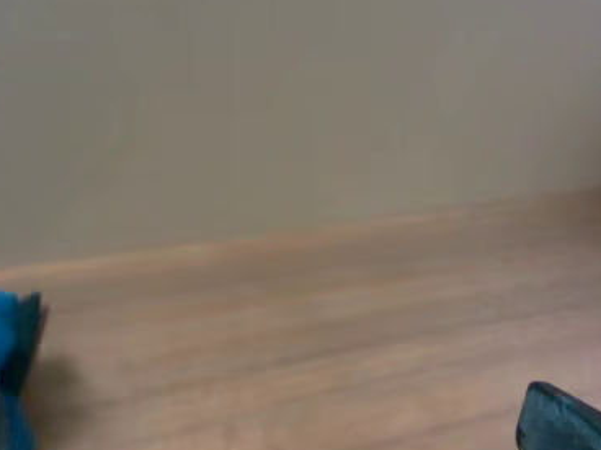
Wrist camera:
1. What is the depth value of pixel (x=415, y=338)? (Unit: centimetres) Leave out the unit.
50.4
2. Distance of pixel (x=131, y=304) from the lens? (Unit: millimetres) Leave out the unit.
530
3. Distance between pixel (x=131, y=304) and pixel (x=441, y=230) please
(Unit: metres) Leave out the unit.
0.393
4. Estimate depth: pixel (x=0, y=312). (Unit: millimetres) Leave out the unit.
343
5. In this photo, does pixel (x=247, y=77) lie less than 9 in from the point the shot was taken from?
No.
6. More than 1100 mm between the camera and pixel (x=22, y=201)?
No.
